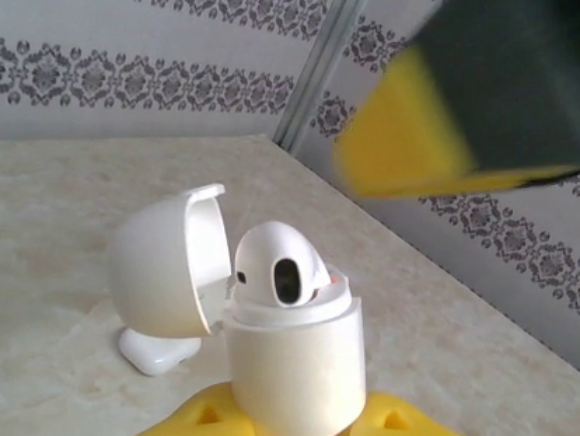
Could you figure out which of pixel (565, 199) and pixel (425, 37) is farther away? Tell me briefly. It's pixel (565, 199).
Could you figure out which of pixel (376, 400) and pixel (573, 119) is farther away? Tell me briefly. It's pixel (573, 119).
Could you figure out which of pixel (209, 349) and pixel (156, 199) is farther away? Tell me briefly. It's pixel (156, 199).
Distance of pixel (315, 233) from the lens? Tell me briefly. Around 70.8 centimetres.
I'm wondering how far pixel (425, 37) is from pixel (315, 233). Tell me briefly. Somewhere around 57.4 centimetres.
